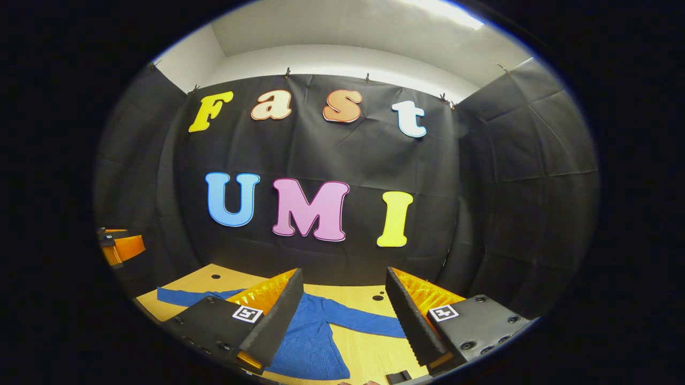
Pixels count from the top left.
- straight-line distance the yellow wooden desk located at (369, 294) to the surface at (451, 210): 71.3 cm.
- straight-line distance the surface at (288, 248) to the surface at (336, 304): 39.9 cm.
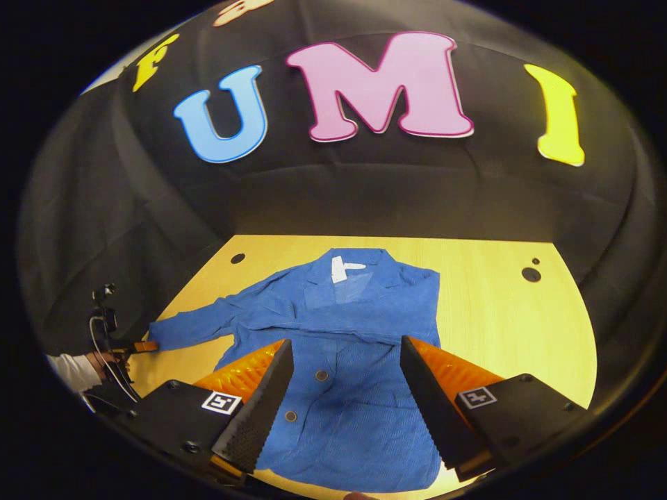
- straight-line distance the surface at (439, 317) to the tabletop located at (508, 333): 15.4 cm.
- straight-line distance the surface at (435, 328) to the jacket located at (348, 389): 19.3 cm.
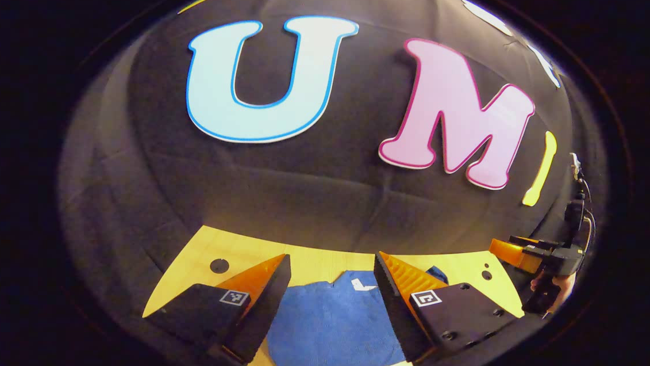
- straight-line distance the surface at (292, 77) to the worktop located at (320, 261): 47.2 cm.
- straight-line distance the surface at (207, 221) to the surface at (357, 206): 38.7 cm.
